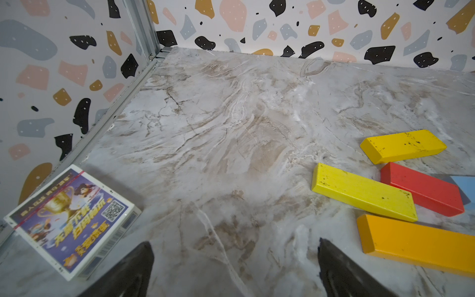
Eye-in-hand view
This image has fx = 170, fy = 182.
- the yellow block @ (362,191) offset left or right of the jaws: right by 12.9 cm
- finger-to-orange block @ (416,242) gap: 16.2 cm
- forward gap from fingertips along the tool axis to the yellow block @ (362,191): 7.2 cm
